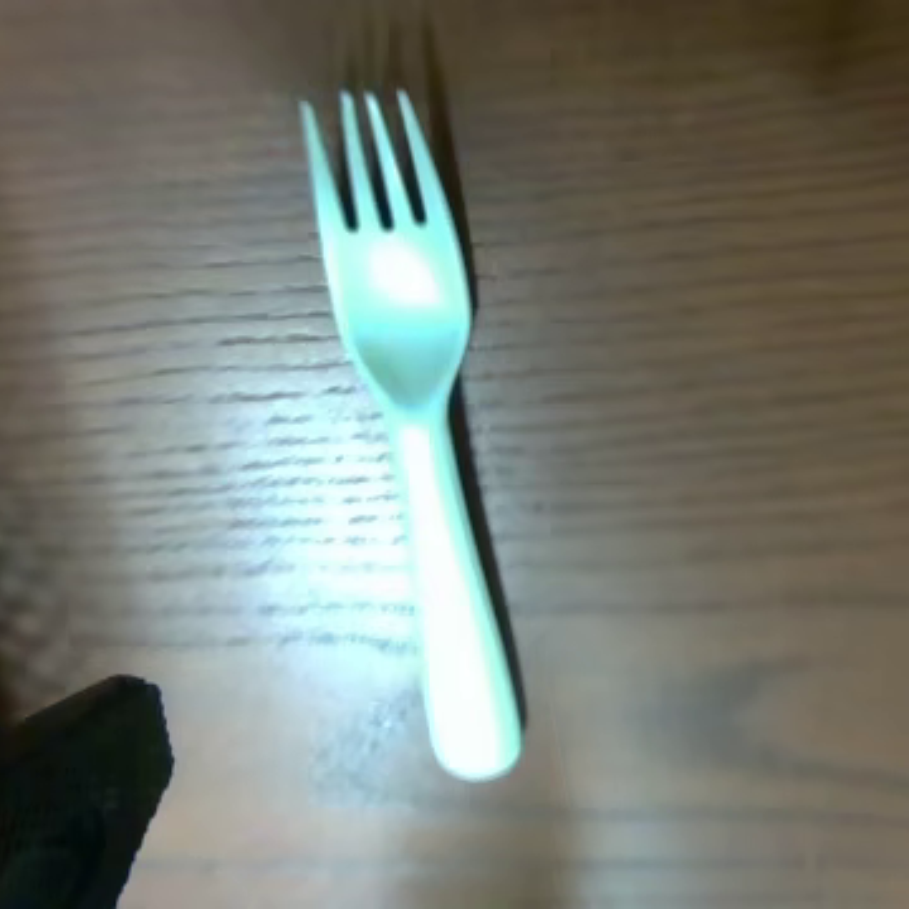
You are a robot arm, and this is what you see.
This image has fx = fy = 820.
Query: The gripper must shift which way to line up with the white plastic fork @ (395, 268), left or right?
Result: left
Query: How deep is the white plastic fork @ (395, 268) relative to the fingertips, in the gripper's pointing direction? A rough figure will do.
Result: ~3 in
